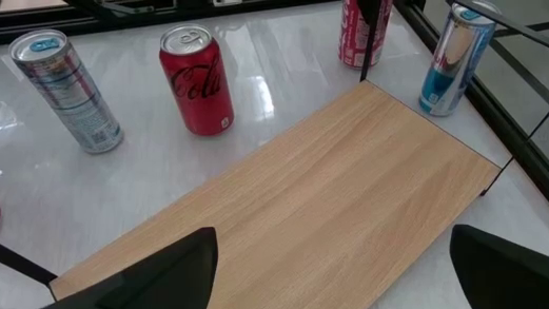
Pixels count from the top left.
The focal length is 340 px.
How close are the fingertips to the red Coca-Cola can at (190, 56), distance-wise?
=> 0.313 m
